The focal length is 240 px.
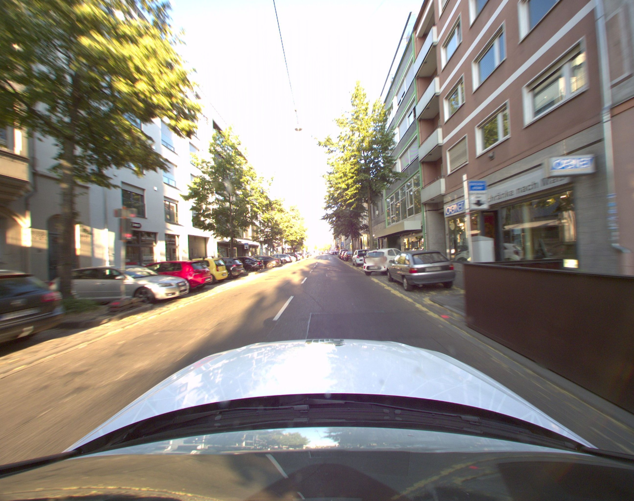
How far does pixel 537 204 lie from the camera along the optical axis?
10.2 metres

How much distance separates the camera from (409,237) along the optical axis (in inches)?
766

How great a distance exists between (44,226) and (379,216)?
27359 millimetres

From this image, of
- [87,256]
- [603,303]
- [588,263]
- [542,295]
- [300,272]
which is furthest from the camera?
[300,272]

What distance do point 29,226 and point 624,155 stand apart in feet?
64.6

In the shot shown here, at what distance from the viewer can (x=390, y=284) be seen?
9980 mm

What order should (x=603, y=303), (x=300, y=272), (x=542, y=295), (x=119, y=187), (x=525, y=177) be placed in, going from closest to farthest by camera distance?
(x=603, y=303) < (x=542, y=295) < (x=525, y=177) < (x=119, y=187) < (x=300, y=272)

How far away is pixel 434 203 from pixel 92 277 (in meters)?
17.9

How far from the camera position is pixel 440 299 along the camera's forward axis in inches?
259

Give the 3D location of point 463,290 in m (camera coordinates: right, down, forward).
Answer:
(2.76, 0.79, 4.61)

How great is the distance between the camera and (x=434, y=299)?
6630 mm

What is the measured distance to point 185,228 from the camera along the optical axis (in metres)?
20.9

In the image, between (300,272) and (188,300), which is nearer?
(188,300)

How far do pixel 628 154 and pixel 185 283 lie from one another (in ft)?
43.2

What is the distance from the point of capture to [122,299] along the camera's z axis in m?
8.10

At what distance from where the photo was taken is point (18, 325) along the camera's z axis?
4.15m

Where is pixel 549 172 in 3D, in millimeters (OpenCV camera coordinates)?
(5827, -1935, 6049)

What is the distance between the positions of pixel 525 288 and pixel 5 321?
26.9 ft

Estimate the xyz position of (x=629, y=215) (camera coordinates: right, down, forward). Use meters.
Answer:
(7.00, -0.74, 5.39)

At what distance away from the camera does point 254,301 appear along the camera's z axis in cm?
773

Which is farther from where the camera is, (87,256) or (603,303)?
(87,256)

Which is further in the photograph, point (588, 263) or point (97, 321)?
point (588, 263)

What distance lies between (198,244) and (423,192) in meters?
21.2
